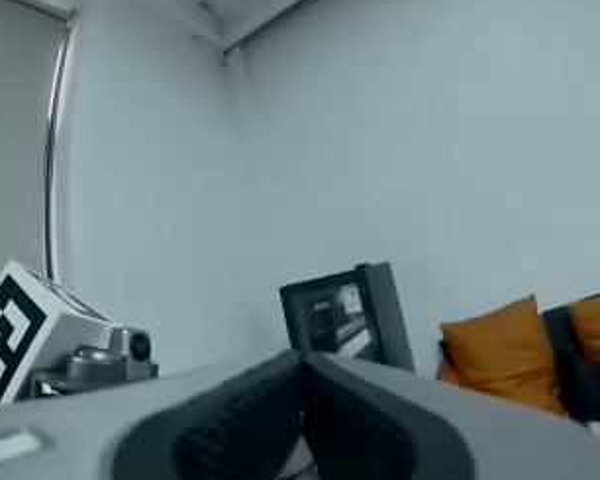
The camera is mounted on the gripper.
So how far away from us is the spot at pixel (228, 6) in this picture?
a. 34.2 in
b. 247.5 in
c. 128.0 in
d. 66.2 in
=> d
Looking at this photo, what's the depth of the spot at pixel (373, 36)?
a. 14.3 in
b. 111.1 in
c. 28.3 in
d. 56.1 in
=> d
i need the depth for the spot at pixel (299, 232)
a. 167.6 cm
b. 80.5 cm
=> a
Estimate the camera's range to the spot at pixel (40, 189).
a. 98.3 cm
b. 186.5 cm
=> a
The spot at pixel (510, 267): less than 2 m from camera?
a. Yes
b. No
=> a
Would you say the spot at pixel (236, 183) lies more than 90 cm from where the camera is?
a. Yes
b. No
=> a
